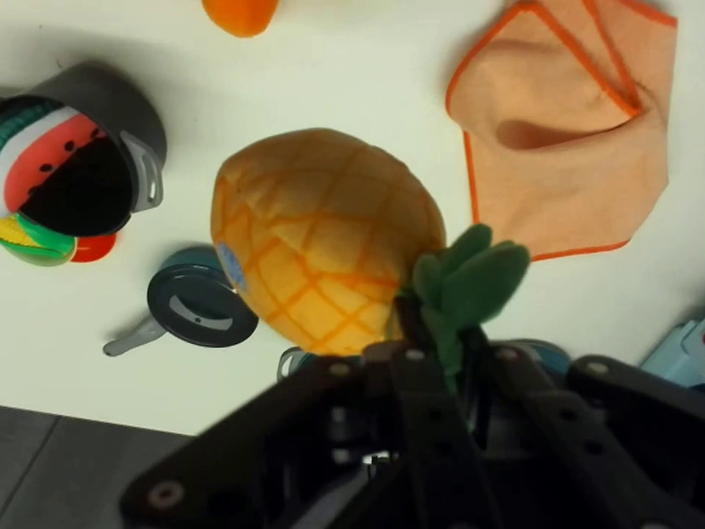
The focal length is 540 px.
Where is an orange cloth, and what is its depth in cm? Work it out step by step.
Location: (559, 89)
Opposite edges: (463, 130), (666, 130)
Span in the image = 666 - 463 = 203 px
True span: about 14.4 cm
Distance = focal length * true span / span in the image = 540 * 14.4 / 203 = 38.3 cm
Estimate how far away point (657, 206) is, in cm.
45.9
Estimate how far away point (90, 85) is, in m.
0.395
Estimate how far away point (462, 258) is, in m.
0.166
